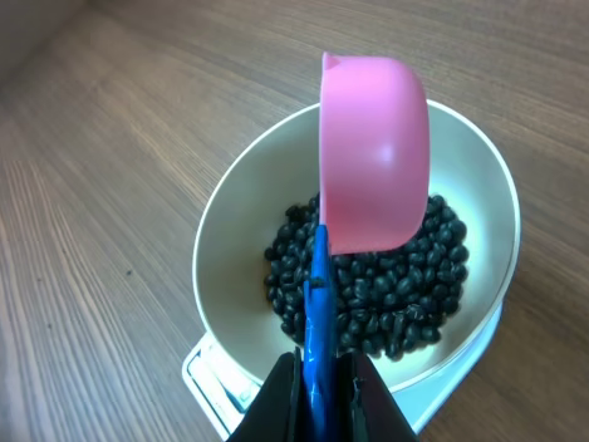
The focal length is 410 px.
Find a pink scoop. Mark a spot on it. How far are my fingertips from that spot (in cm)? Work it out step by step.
Where the fingertips would meet: at (326, 374), depth ≈ 9.5 cm
Pink scoop: at (374, 117), depth ≈ 12.7 cm
Forward = object depth − fingertip depth = 12.7 − 9.5 = 3.2 cm
Right of the fingertips ≈ 1.5 cm
Down from the fingertips ≈ -6.8 cm
Total distance = √(forward² + right² + down²) = √(3.2² + 1.5² + (-6.8)²) = 7.7 cm
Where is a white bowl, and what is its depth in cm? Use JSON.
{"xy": [269, 181], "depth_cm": 26.3}
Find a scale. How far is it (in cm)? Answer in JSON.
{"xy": [224, 389], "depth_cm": 27.8}
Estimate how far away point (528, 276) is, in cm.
25.7
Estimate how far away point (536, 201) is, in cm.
27.6
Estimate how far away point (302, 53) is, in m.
0.436
